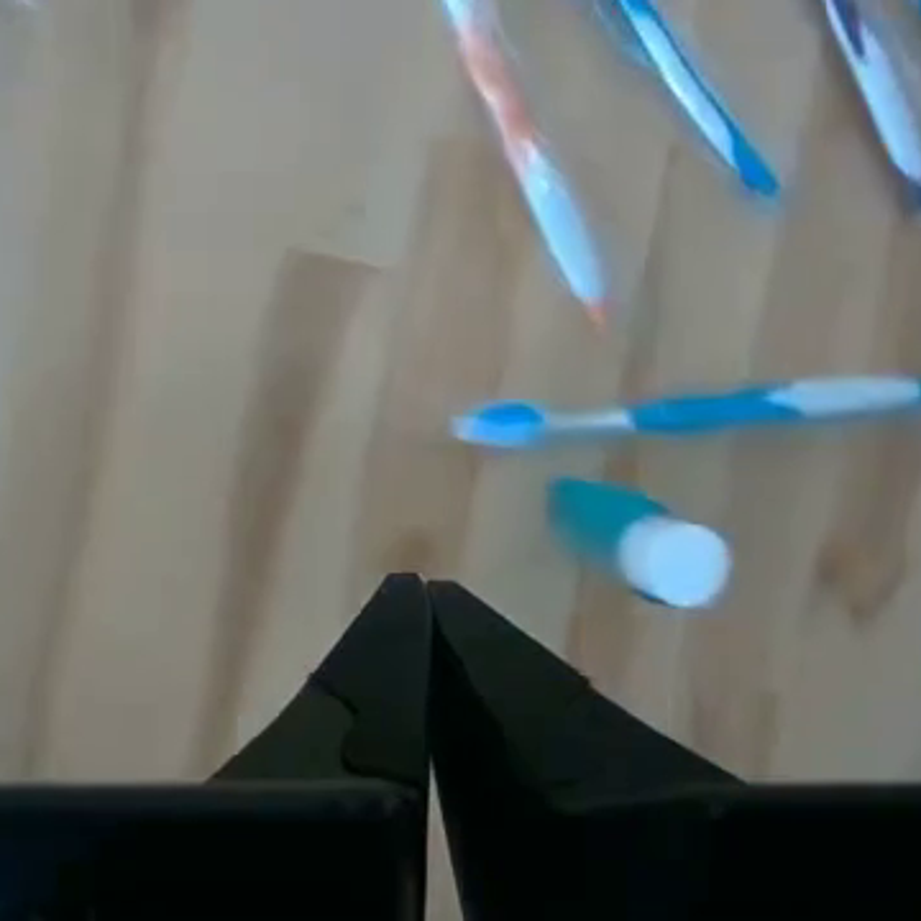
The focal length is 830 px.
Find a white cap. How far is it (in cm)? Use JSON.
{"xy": [674, 551], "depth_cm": 24.3}
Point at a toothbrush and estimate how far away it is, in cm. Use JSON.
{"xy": [512, 423], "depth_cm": 32.7}
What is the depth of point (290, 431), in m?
0.32
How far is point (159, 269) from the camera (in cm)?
31.2
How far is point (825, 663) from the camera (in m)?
0.35
